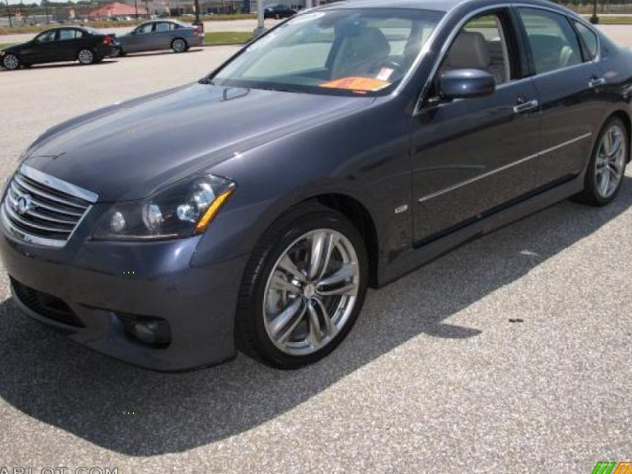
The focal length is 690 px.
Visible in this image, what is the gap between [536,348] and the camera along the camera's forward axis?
11.3ft

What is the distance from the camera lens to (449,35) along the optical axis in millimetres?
3982

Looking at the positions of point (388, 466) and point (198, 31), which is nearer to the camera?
point (388, 466)

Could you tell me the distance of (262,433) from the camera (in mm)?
2835

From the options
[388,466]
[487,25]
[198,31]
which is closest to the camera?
[388,466]

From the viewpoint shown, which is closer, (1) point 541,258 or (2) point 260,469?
(2) point 260,469

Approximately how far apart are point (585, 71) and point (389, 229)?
8.39 ft

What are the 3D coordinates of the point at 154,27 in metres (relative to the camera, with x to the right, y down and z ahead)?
(-6.66, -8.66, 28.35)

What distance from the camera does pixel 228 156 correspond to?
301 centimetres

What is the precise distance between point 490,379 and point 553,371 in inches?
12.6

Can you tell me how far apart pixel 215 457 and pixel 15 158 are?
640 cm

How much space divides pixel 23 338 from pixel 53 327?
2.19 feet

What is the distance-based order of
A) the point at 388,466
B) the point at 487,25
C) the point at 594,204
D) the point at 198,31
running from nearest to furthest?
1. the point at 388,466
2. the point at 487,25
3. the point at 594,204
4. the point at 198,31

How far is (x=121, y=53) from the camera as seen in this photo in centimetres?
2817

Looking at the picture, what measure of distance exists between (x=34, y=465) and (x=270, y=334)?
3.53ft

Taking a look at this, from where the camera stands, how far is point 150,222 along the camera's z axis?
2.81 meters

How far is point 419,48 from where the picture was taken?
388cm

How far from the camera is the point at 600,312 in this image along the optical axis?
382 centimetres

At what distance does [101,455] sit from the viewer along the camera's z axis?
2.70 meters

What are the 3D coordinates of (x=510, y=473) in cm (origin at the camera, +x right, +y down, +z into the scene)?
(71, 87, 255)

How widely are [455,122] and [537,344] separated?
1.28 metres

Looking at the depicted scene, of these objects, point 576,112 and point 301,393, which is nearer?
point 301,393

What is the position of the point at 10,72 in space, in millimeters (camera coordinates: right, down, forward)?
(-9677, -5209, 21715)
